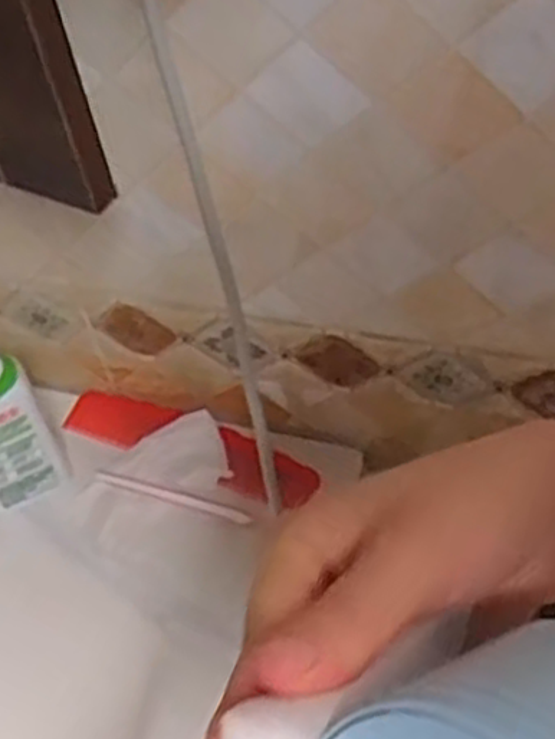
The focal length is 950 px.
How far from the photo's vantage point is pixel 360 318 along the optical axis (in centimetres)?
61.2

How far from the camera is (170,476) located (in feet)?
2.29

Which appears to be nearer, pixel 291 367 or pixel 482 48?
pixel 482 48

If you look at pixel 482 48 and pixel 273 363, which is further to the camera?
pixel 273 363

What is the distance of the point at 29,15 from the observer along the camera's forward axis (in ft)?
1.22

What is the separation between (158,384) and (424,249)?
0.28m

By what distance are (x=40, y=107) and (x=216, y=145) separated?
0.14 metres

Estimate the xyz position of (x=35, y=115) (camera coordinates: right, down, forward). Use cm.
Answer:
(-10.7, -11.2, 41.8)

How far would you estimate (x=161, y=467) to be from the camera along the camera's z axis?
2.311 ft

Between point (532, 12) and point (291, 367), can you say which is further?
point (291, 367)

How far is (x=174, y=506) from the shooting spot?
2.257ft

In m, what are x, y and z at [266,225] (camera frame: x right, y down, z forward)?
(-0.006, -0.087, 0.566)

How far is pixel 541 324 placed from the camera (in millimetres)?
566

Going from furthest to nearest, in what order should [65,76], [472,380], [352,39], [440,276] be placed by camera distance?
1. [472,380]
2. [440,276]
3. [352,39]
4. [65,76]

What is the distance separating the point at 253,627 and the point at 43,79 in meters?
0.26

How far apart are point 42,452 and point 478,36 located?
16.52 inches

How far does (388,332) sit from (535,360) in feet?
0.31

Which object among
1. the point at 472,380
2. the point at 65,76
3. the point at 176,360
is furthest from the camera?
the point at 176,360

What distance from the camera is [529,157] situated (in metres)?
0.47

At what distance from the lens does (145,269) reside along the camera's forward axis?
633 mm

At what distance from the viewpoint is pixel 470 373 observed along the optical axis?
0.62 metres

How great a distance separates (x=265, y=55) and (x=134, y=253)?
0.630 ft

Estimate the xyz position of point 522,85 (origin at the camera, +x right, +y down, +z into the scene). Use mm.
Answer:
(119, -137, 443)
